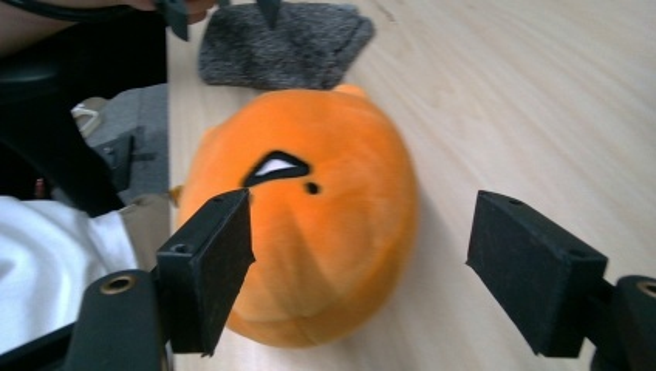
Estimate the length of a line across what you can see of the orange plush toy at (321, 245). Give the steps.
True size ≈ 11.2 cm
Edge pixels: (252, 103), (359, 323)
Size in the image = √((359 − 252)² + (323 − 103)²) = 245 px
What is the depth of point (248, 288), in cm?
12.2
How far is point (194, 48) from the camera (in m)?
0.42
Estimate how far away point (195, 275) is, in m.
0.07
